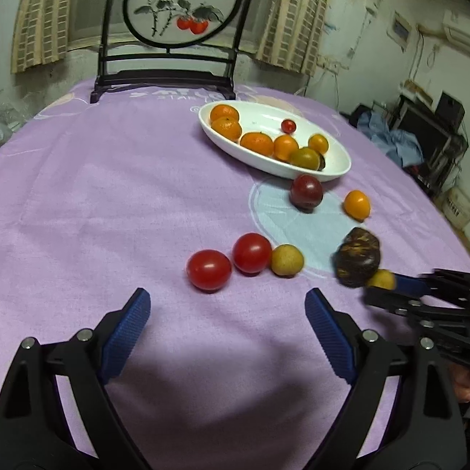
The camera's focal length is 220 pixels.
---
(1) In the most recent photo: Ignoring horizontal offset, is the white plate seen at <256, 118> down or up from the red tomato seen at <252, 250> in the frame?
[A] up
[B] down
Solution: A
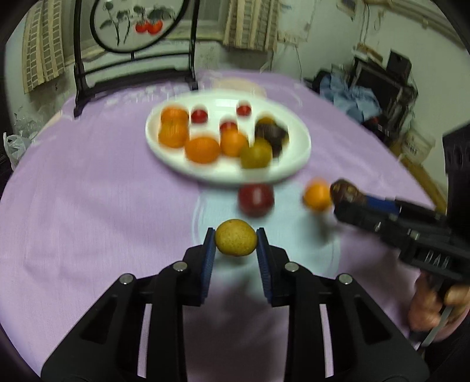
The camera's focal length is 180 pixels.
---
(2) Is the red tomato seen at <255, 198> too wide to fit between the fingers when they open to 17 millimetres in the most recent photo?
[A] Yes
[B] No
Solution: A
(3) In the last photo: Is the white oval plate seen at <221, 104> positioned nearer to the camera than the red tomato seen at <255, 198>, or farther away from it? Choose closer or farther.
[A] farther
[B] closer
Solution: A
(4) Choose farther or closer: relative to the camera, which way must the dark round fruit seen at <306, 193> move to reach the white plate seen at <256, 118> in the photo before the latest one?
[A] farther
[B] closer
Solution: A
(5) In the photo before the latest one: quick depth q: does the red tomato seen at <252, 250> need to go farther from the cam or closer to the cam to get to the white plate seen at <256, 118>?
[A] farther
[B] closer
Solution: A
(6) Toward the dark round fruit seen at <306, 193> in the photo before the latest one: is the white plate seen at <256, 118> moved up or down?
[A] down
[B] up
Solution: A
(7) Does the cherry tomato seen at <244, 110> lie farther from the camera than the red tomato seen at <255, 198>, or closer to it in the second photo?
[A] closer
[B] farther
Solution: B
